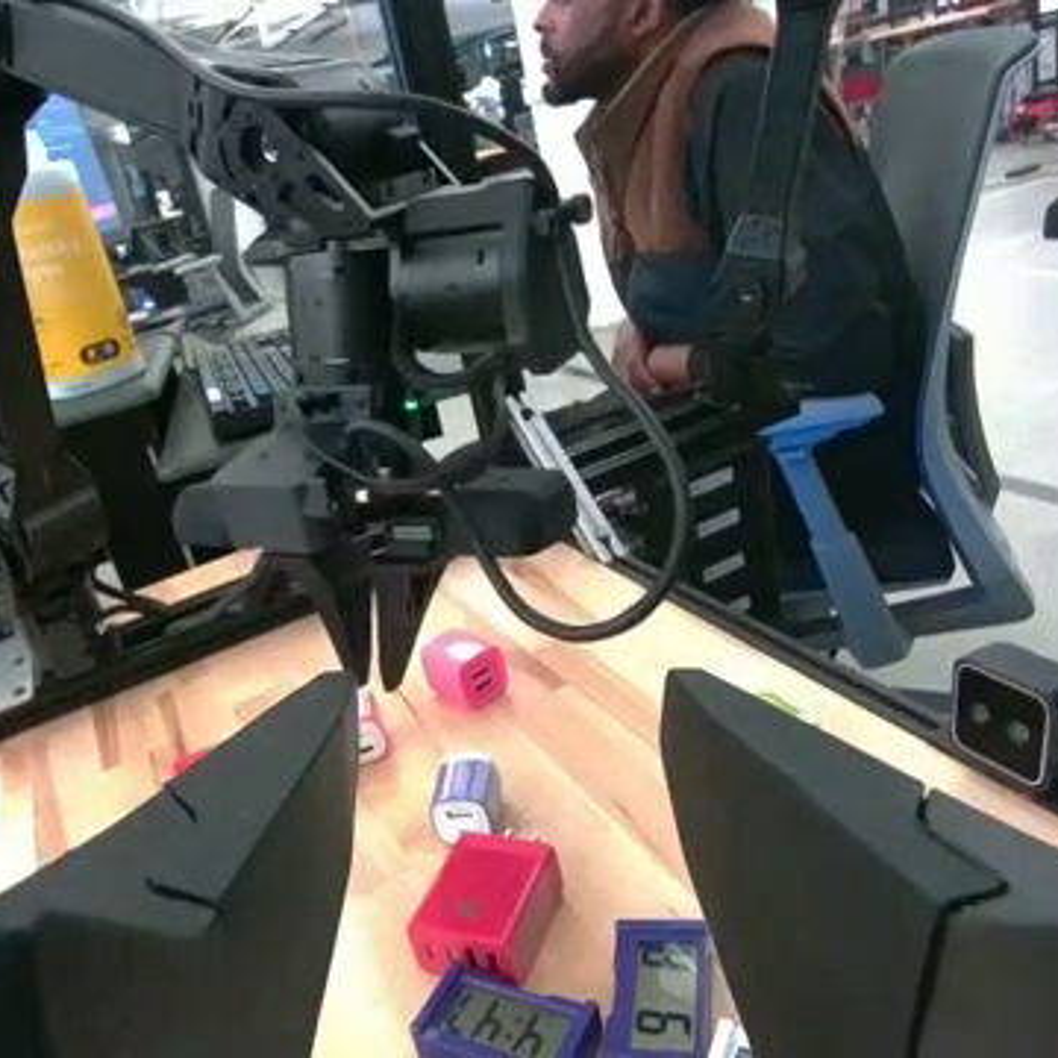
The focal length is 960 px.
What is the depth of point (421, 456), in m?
0.40
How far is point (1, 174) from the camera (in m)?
0.53
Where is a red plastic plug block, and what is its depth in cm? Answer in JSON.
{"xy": [462, 662], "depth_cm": 54.9}
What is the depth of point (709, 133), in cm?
104.4
